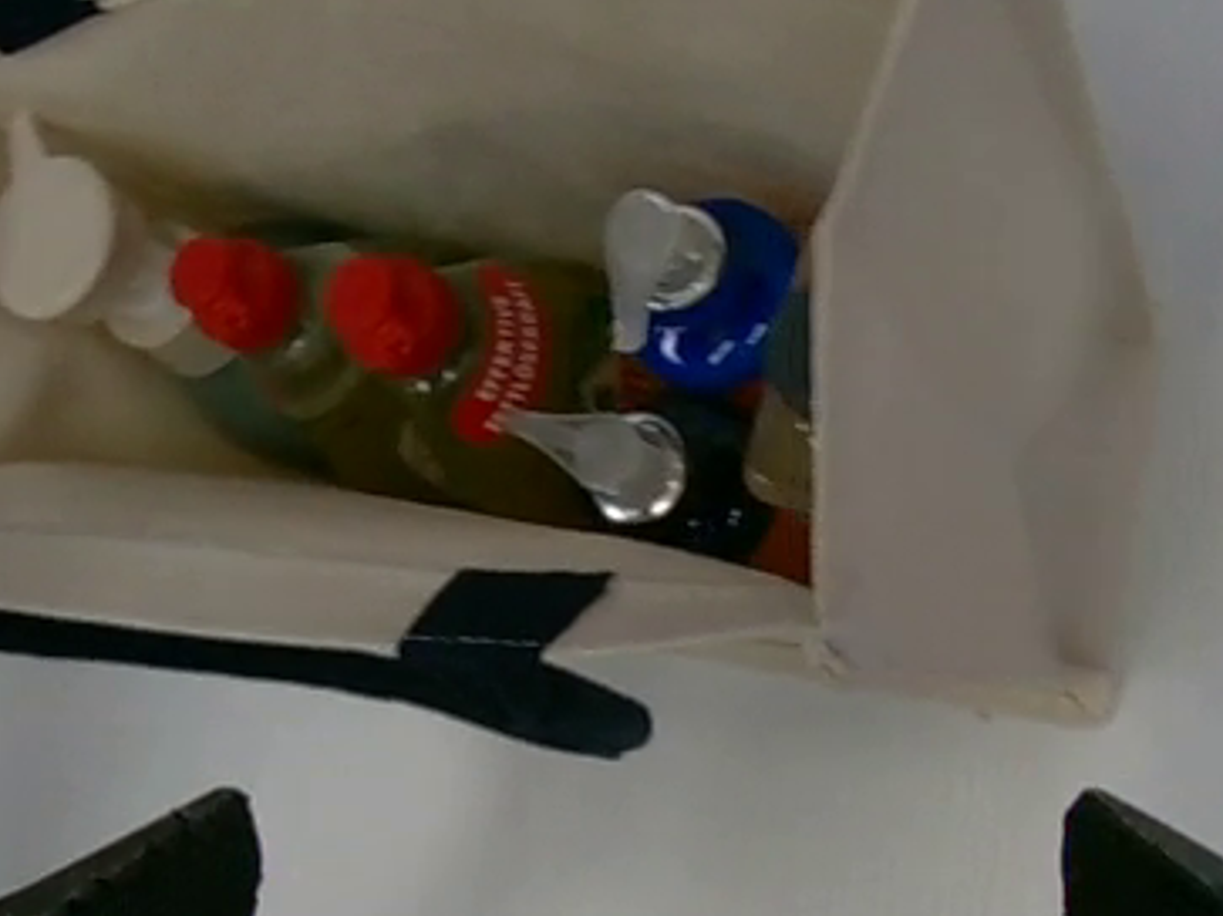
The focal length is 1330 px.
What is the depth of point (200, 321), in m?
0.357
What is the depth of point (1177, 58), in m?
0.458
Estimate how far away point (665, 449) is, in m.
0.336
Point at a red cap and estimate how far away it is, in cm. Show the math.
Location: (240, 294)
Endpoints: (173, 294), (301, 294)
Apparent span = 301 - 173 = 128 px
Real span ≈ 3.3 cm
Depth = focal length * real span / apparent span = 1330 * 3.3 / 128 = 34.3 cm
